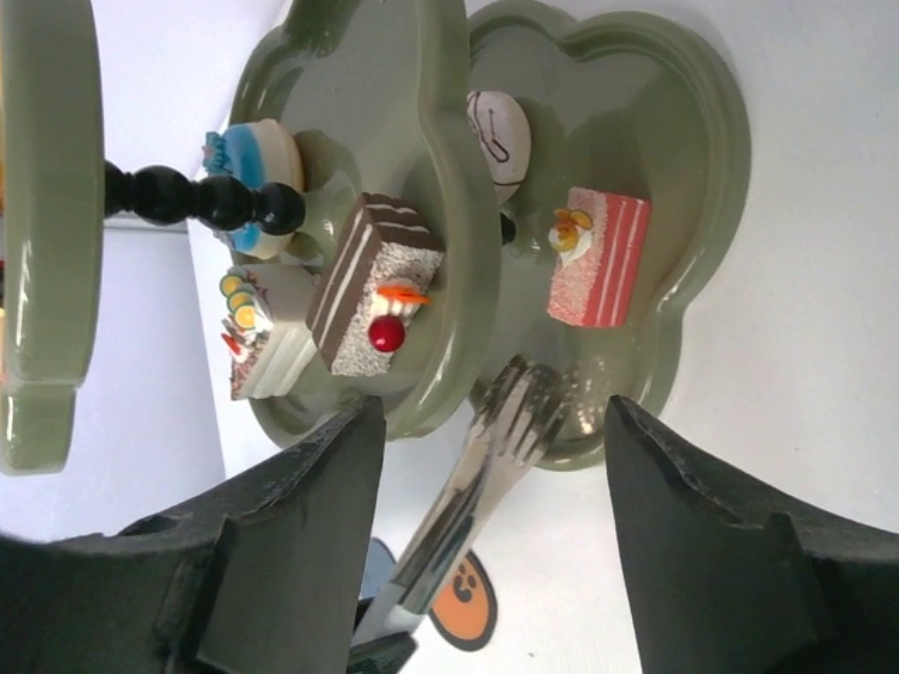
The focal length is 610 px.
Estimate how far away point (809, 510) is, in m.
0.079
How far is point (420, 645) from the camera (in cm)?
48.8
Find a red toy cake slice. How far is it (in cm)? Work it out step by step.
Location: (597, 235)
Endpoints: (577, 326), (606, 193)
Size in the image = √((606 − 577)² + (326 − 193)²) = 136 px
Physical size ≈ 6.4 cm
Distance = focal length × physical size / size in the image = 610 × 6.4 / 136 = 28.7 cm
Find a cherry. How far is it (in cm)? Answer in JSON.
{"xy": [385, 330], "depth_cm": 21.3}
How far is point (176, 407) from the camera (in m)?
0.897
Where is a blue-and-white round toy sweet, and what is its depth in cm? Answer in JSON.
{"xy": [249, 153], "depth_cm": 28.0}
